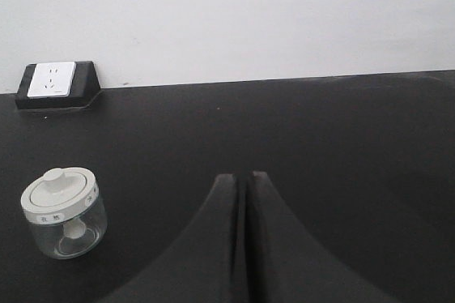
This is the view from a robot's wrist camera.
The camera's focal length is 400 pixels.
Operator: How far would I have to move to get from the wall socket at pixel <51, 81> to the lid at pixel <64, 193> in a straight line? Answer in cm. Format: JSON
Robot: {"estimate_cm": 47.5}
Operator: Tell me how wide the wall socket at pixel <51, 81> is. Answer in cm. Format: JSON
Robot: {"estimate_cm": 8.8}
